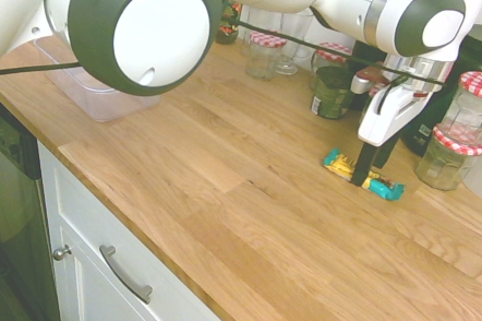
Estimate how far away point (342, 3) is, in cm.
55.3
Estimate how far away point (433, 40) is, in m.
0.51
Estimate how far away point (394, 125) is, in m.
0.61
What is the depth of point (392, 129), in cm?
60.8
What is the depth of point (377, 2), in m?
0.51
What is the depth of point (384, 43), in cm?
52.2
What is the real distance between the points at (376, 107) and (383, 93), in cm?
2.1
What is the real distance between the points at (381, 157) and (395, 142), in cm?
3.8
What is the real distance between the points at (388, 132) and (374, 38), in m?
0.15
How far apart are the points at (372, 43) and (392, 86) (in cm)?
6.7
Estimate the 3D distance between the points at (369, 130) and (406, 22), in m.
0.16
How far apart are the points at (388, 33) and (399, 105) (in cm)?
11.4
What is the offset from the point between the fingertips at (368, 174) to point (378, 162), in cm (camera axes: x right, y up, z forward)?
2.9, 2.0, 2.2
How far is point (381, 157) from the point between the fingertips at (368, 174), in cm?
4.4
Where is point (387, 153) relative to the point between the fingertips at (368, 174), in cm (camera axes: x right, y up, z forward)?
3.7, 3.5, 0.6
